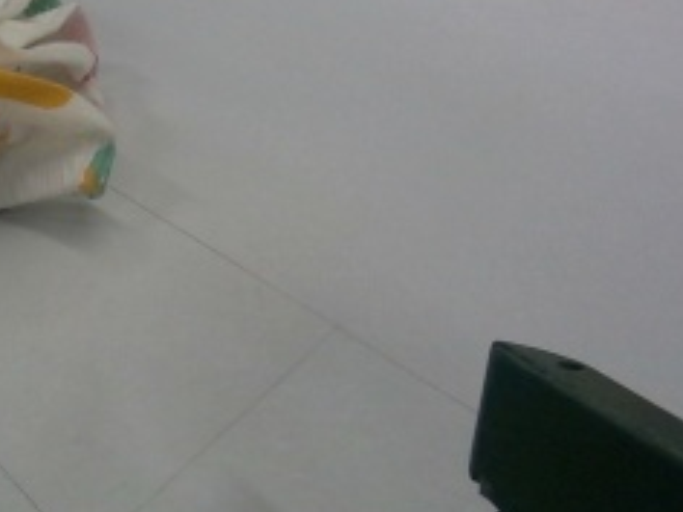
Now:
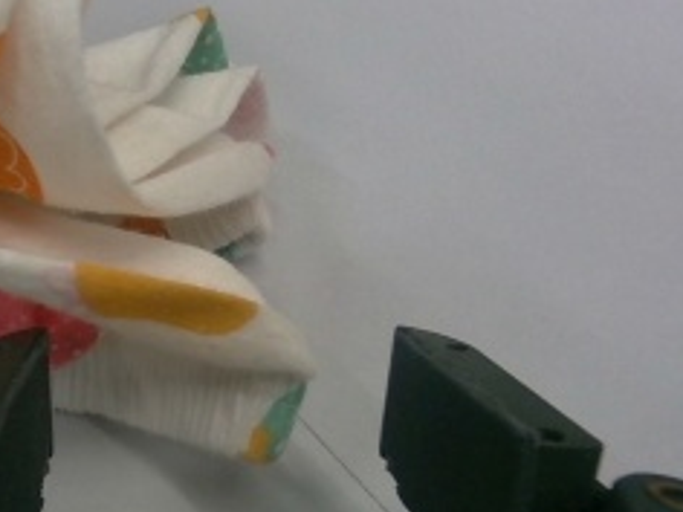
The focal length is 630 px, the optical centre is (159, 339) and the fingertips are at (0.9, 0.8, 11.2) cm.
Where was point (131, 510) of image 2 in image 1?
[30, 267]
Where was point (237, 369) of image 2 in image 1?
[71, 135]
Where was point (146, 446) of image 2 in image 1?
[33, 222]
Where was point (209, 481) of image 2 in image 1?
[74, 223]
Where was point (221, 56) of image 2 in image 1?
[56, 0]
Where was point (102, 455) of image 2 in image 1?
[9, 237]
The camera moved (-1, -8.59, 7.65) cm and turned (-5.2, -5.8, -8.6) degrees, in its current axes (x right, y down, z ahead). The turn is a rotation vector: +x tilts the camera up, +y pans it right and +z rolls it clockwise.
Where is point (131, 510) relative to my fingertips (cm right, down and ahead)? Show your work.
Same point in image 1: (30, 267)
Lens distortion: small
Without the rotation = (30, 267) rotated by (5.2, 5.8, 8.6) degrees = (110, 196)
Parallax in y = 196 - 510 = -314 px
Pixels from centre = 196 - 339 = -143 px
Depth = (focal length × move down - pixels from centre × move ahead) / parallax = (630 × (-8.59) - (-143) × 7.65) / (-314) = (-5411.7 - (-1093.95)) / (-314) = -4317.75 / (-314) = 13.8 cm
Right of the camera = (x - centre x) × depth / focal length = (131 - 159) × 13.8 / 630 = -0.6 cm
Down from the camera = (y - centre y) × depth / focal length = (510 - 339) × 13.8 / 630 = 3.7 cm
From the fingertips = (right, down, depth) - fingertips = (-0.6, 3.7, 13.8) - (0.9, 0.8, 11.2) = (-1.5, 2.9, 2.6) cm
Between the fingers? no
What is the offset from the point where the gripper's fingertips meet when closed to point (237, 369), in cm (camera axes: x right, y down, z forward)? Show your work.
Same point in image 1: (71, 135)
Lens distortion: small
Without the rotation = (71, 135) rotated by (5.2, 5.8, 8.6) degrees = (170, 65)
Parallax in y = 65 - 369 = -304 px
Pixels from centre = 65 - 339 = -274 px
Depth = (focal length × move down - pixels from centre × move ahead) / parallax = (630 × (-8.59) - (-274) × 7.65) / (-304) = (-5411.7 - (-2096.1)) / (-304) = -3315.6 / (-304) = 10.9 cm
Right of the camera = (x - centre x) × depth / focal length = (237 - 159) × 10.9 / 630 = 1.3 cm
Down from the camera = (y - centre y) × depth / focal length = (369 - 339) × 10.9 / 630 = 0.5 cm
From the fingertips = (right, down, depth) - fingertips = (1.3, 0.5, 10.9) - (0.9, 0.8, 11.2) = (0.4, -0.3, -0.3) cm
Between the fingers? yes
